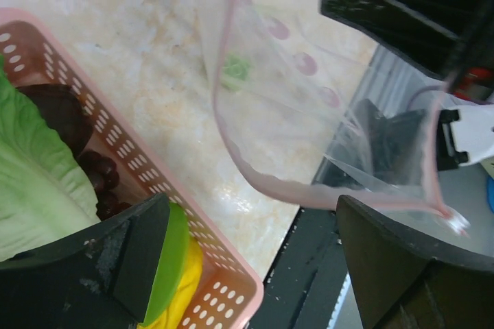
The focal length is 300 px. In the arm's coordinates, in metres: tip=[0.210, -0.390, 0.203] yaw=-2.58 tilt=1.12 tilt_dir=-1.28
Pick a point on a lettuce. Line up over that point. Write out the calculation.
Lettuce: pixel (26, 200)
Going straight down, the gripper lands at: (185, 209)
Gap right in the picture: about -0.101 m
Gap up in the picture: about 0.001 m
Picture right, in the arm's axes = (cos(yaw), sin(yaw)) = (cos(-2.58), sin(-2.58)) = (-0.846, -0.533)
Picture up, in the arm's axes = (-sin(yaw), cos(yaw)) = (0.533, -0.846)
Move = gap right * picture right + gap up * picture up = -0.101 * (-0.846, -0.533) + 0.001 * (0.533, -0.846) = (0.086, 0.053) m
Goal = tip + move = (0.210, -0.390) + (0.086, 0.053) = (0.296, -0.337) m
Distance to move = sqrt(0.086^2 + 0.053^2) = 0.101 m
Lined up to begin with (within 0.02 m)? 0.101 >= 0.02, so no
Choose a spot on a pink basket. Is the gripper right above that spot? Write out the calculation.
Pink basket: pixel (4, 30)
Going straight down, the gripper lands at: (185, 209)
Gap right in the picture: about -0.132 m
Gap up in the picture: about 0.116 m
Picture right, in the arm's axes = (cos(yaw), sin(yaw)) = (cos(-2.58), sin(-2.58)) = (-0.846, -0.533)
Picture up, in the arm's axes = (-sin(yaw), cos(yaw)) = (0.533, -0.846)
Move = gap right * picture right + gap up * picture up = -0.132 * (-0.846, -0.533) + 0.116 * (0.533, -0.846) = (0.174, -0.028) m
Goal = tip + move = (0.210, -0.390) + (0.174, -0.028) = (0.384, -0.418) m
Distance to move = sqrt(0.174^2 + (-0.028)^2) = 0.176 m
Lined up (within 0.02 m)? 0.176 >= 0.02, so no
